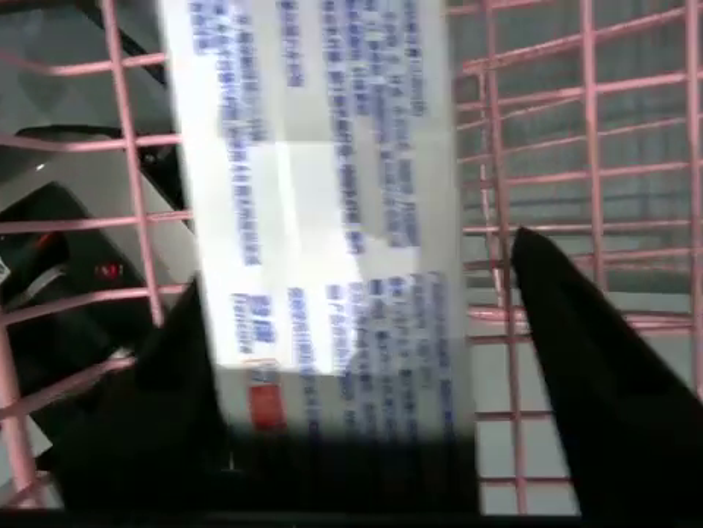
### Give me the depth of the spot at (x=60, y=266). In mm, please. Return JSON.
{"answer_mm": 655}

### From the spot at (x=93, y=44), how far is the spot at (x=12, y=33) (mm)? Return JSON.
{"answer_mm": 160}

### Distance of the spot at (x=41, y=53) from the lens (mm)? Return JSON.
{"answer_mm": 806}

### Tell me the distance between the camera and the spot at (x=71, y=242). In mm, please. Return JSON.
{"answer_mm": 622}

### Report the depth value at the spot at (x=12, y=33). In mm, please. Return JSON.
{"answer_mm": 813}

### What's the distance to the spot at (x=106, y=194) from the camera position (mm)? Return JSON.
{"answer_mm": 603}

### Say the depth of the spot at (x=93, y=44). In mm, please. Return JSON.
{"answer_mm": 788}

